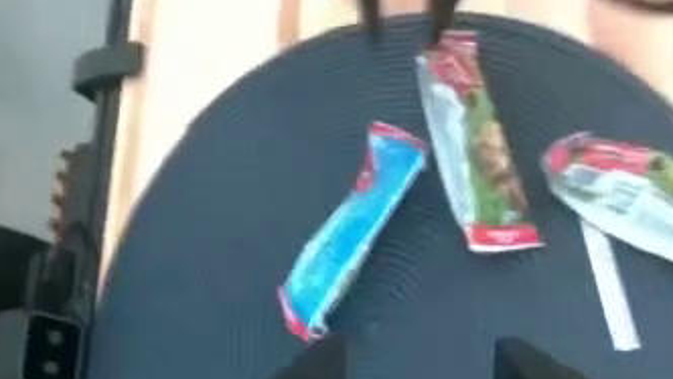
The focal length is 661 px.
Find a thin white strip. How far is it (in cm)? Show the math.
Pixel: (610, 295)
Edge pixels: (593, 227), (628, 350)
Apparent size = sqrt((628 - 593)^2 + (350 - 227)^2) = 128 px
True size: about 6.3 cm
Depth = focal length * true size / apparent size = 661 * 6.3 / 128 = 32.5 cm
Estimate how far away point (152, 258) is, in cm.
42.2
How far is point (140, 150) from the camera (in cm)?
45.2
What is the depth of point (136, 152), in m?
0.454
